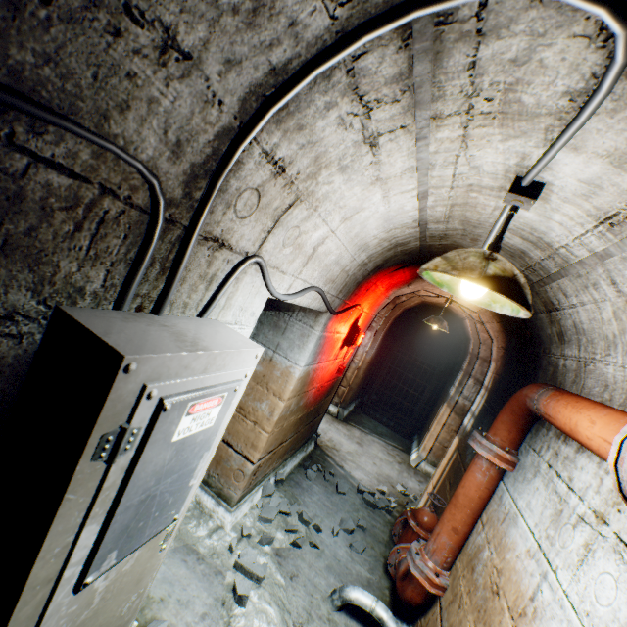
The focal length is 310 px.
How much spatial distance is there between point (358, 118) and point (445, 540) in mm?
2817

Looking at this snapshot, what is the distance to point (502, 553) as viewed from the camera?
1.84 m

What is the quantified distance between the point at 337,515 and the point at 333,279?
294 cm

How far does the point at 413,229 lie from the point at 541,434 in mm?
1608

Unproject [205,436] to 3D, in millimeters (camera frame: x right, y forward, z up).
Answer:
(-351, 1018, -399)

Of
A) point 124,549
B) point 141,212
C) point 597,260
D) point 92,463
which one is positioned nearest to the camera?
point 92,463

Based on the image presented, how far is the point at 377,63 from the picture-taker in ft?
2.78

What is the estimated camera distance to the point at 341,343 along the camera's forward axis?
362cm

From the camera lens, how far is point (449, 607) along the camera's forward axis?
2.11 metres

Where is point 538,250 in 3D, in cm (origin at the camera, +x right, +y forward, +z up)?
(132, 184, 37)

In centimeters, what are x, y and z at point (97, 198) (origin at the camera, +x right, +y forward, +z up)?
(-49, 71, 26)

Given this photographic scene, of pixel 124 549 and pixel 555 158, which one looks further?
pixel 555 158

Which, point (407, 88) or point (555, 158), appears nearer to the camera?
point (407, 88)

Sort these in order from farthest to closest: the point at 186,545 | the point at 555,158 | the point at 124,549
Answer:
1. the point at 186,545
2. the point at 555,158
3. the point at 124,549

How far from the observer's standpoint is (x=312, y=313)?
269 cm

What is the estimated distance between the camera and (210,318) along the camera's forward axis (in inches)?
47.6

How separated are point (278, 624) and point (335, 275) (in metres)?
2.45

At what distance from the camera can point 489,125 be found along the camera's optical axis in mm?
1104

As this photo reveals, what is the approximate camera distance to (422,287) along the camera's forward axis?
4598 mm

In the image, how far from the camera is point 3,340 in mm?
683

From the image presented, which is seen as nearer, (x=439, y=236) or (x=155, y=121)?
(x=155, y=121)

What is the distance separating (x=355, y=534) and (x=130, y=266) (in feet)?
12.5

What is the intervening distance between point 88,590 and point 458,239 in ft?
8.58
